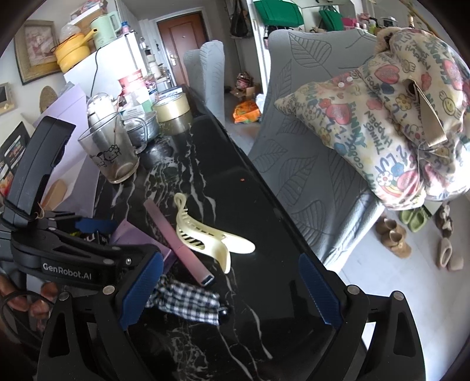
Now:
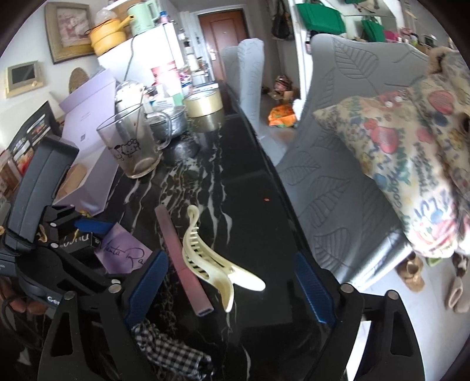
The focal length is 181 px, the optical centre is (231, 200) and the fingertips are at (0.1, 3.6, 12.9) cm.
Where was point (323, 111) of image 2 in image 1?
[283, 99]
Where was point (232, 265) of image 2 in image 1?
[223, 232]
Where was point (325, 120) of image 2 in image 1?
[285, 106]
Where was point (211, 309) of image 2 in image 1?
[211, 277]
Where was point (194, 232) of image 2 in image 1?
[184, 213]
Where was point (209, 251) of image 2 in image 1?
[201, 225]
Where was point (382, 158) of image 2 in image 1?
[338, 129]
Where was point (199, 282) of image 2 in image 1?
[196, 255]
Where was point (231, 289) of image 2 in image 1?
[227, 252]
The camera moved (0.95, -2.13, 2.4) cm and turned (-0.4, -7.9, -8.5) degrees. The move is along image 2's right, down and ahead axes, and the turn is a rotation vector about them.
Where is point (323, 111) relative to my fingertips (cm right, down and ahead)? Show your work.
In image 1: (283, 99)
Lens distortion: too large to triangulate
Estimated depth ≈ 22.6 cm
Right of the camera ≈ 14.2 cm
Down from the camera ≈ -13.6 cm
From the fingertips = (right, down, depth) - fingertips = (14.2, -13.6, 22.6) - (0.1, 3.6, 12.9) = (14.1, -17.2, 9.7) cm
Between the fingers? no
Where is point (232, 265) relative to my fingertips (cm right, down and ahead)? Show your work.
In image 1: (223, 232)
Lens distortion: small
With the camera's turn undone = (223, 232) rotated by (0.4, 7.9, 8.5) degrees = (243, 231)
Parallax in y = 231 - 265 = -34 px
Pixels from centre = 231 - 200 = 31 px
Depth = (focal length * move down - pixels from centre * move ahead) / parallax = (181 * (-2.13) - 31 * 2.4) / (-34) = (-385.53 - 74.4) / (-34) = -459.93 / (-34) = 13.5 cm
Right of the camera ≈ 0.1 cm
Down from the camera ≈ 5.1 cm
From the fingertips = (right, down, depth) - fingertips = (0.1, 5.1, 13.5) - (0.1, 3.6, 12.9) = (0.0, 1.5, 0.6) cm
Between the fingers? maybe
